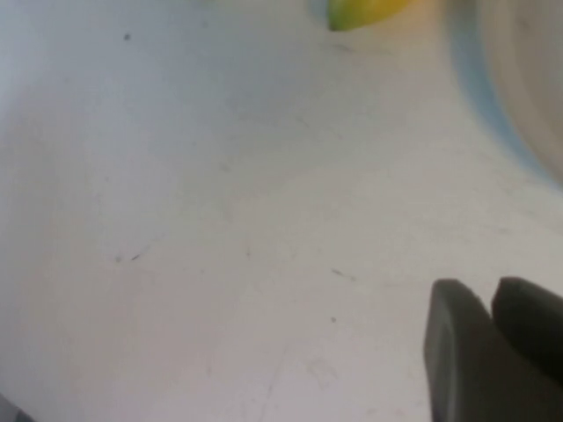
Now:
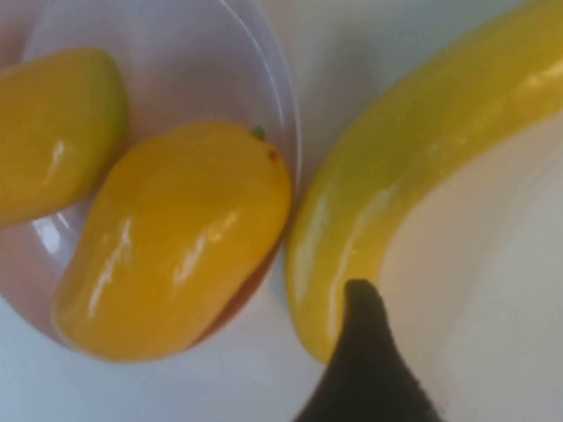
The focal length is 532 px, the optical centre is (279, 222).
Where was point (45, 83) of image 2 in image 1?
out of view
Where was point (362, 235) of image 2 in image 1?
out of view
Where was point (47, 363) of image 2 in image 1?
out of view
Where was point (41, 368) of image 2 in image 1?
out of view
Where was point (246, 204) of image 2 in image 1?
out of view
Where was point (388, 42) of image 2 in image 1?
out of view
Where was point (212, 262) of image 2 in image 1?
out of view
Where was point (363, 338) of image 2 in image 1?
on the gripper
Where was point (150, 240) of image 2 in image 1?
out of view
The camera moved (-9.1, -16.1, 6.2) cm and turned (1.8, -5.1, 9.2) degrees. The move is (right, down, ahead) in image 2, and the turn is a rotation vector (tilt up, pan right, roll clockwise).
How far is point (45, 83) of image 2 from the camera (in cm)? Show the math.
In image 1: out of view, so can't triangulate
Depth by eye ~ 23.3 cm
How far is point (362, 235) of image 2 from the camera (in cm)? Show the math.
In image 1: out of view, so can't triangulate
Depth by eye ~ 20.0 cm
